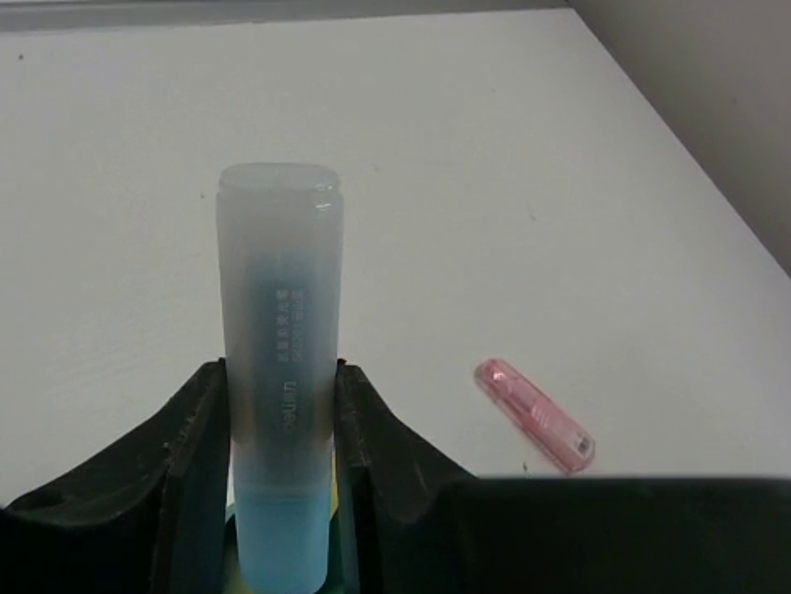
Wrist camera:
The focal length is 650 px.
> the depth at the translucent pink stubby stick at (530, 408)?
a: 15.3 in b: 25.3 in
a: 15.3 in
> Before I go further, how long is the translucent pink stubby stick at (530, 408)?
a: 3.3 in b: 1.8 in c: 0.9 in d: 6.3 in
a: 3.3 in
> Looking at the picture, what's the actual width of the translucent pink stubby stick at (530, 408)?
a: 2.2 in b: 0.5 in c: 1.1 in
c: 1.1 in
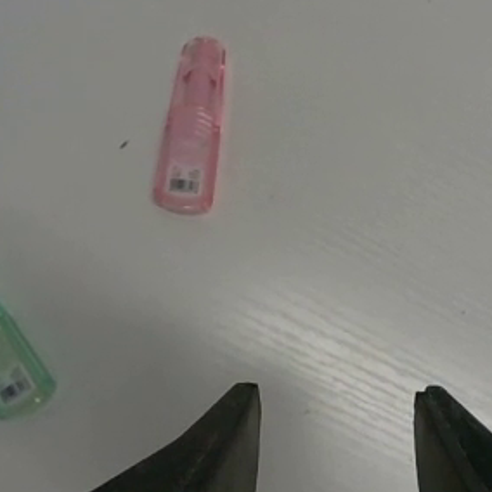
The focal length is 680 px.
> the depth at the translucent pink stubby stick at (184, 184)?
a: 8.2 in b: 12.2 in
b: 12.2 in
